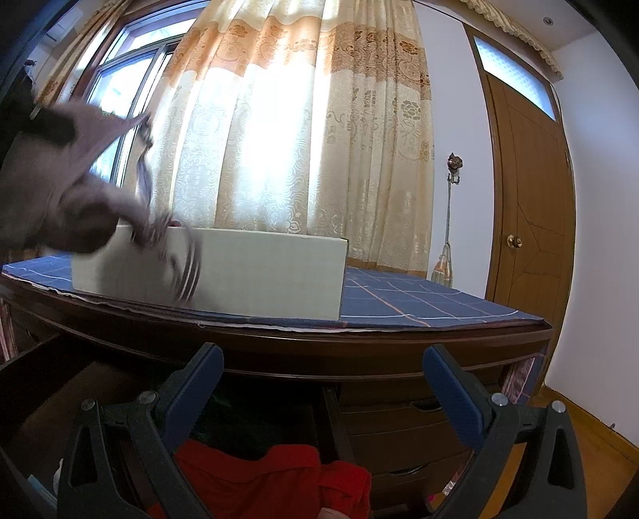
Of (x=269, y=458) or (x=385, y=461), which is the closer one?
(x=269, y=458)

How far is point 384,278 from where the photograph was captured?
647mm

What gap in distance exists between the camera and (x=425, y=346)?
0.232 m

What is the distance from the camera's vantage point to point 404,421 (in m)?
0.288

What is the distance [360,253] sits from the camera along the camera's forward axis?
80.3 centimetres

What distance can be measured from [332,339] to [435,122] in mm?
993

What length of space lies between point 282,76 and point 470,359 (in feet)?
3.142

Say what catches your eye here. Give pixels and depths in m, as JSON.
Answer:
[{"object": "desk", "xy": [359, 343], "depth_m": 0.221}, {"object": "trailing straps", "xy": [184, 272], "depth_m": 0.223}]

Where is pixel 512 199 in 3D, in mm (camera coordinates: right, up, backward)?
(896, 357, -861)

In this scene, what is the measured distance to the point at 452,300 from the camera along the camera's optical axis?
429 millimetres

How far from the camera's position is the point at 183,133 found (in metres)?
0.651

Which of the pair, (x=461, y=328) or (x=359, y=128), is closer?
(x=461, y=328)

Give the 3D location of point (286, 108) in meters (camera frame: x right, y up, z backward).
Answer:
(-0.118, 0.552, -0.674)

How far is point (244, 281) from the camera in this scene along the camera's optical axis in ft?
0.766

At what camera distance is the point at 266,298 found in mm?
240

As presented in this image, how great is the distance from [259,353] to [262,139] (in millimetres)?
712

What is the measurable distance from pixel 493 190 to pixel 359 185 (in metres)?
0.656

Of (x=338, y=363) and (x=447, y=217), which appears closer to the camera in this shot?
(x=338, y=363)
